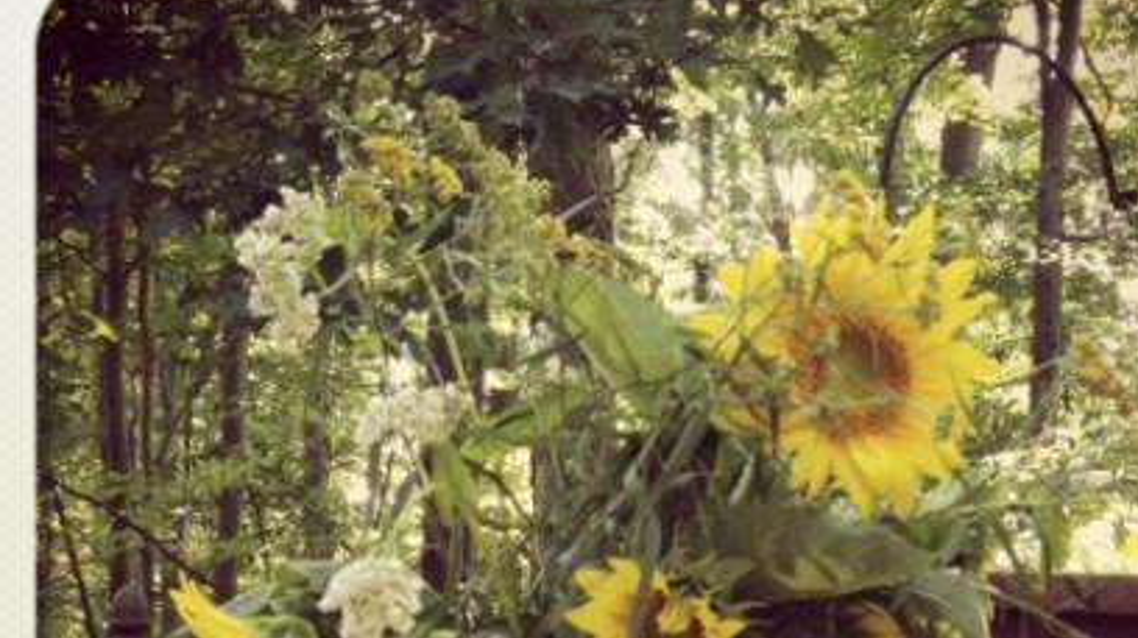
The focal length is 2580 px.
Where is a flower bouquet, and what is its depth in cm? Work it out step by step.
Location: (598, 477)
Opposite edges: (179, 594), (958, 452)
Size in pixels = √((958 - 179)² + (594 - 452)²) = 792 px
Real size ≈ 35.7 cm
Distance from the camera = focal length · real size / size in pixels = 2580 · 35.7 / 792 = 116.3 cm
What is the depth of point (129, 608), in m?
1.56
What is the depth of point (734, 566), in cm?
112.5
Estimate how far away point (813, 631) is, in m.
1.18
